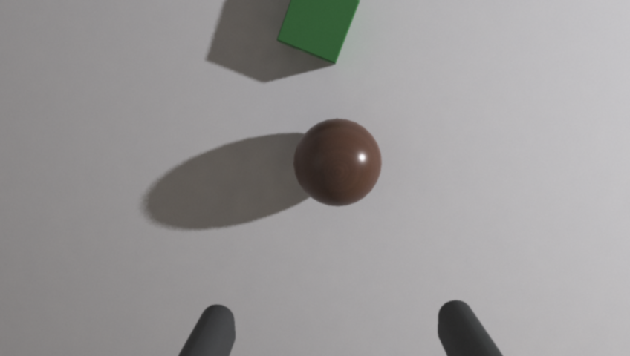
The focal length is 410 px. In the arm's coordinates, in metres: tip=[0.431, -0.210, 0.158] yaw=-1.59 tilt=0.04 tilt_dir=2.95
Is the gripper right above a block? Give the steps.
Block: pixel (318, 27)
Spot straight below the gripper: (331, 196)
Offset right in the image ~ -0.006 m
Offset up in the image ~ 0.113 m
Image right, in the arm's axes = (cos(yaw), sin(yaw)) = (cos(-1.59), sin(-1.59)) = (-0.019, -1.000)
Image up, in the arm's axes = (-sin(yaw), cos(yaw)) = (1.000, -0.019)
Move = offset right * image right + offset up * image up = -0.006 * (-0.019, -1.000) + 0.113 * (1.000, -0.019) = (0.113, 0.004) m
New position = tip + move = (0.431, -0.210) + (0.113, 0.004) = (0.544, -0.206) m
Length of the move = sqrt(0.113**2 + 0.004**2) = 0.113 m
Lined up (within 0.02 m)? 0.113 >= 0.02, so no
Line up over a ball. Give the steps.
Ball: pixel (337, 162)
Spot straight below the gripper: (331, 196)
Offset right in the image ~ 0.003 m
Offset up in the image ~ 0.035 m
Image right, in the arm's axes = (cos(yaw), sin(yaw)) = (cos(-1.59), sin(-1.59)) = (-0.019, -1.000)
Image up, in the arm's axes = (-sin(yaw), cos(yaw)) = (1.000, -0.019)
Move = offset right * image right + offset up * image up = 0.003 * (-0.019, -1.000) + 0.035 * (1.000, -0.019) = (0.035, -0.004) m
New position = tip + move = (0.431, -0.210) + (0.035, -0.004) = (0.466, -0.214) m
Length of the move = sqrt(0.035**2 + (-0.004)**2) = 0.035 m
Lined up already (within 0.02 m)? 0.035 >= 0.02, so no
